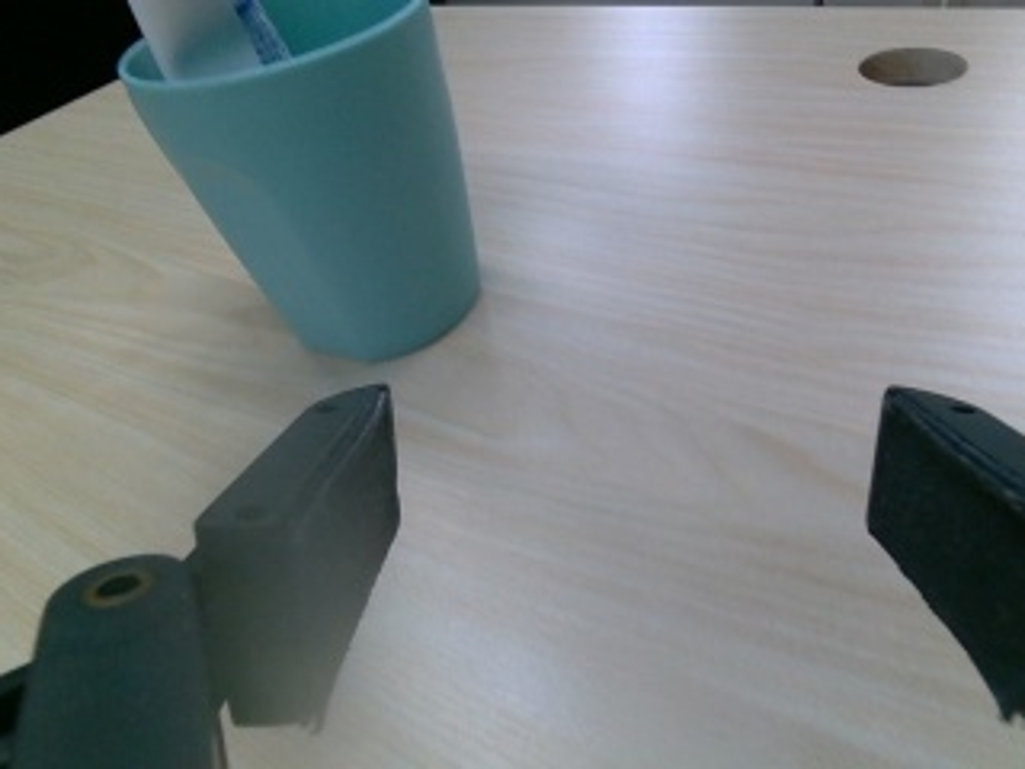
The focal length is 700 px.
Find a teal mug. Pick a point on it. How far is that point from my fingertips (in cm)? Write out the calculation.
Where the fingertips would meet: pixel (627, 424), depth: about 11.2 cm
Teal mug: pixel (305, 142), depth: about 17.9 cm
Forward = object depth - fingertip depth = 17.9 - 11.2 = 6.7 cm
Right of the fingertips: about -7.8 cm
Down from the fingertips: about -6.9 cm
Straight-line distance = sqrt(forward^2 + right^2 + down^2) = sqrt(6.7^2 + (-7.8)^2 + (-6.9)^2) = 12.4 cm
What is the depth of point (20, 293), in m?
0.316
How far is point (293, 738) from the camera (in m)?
0.152
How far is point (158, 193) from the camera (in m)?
0.371
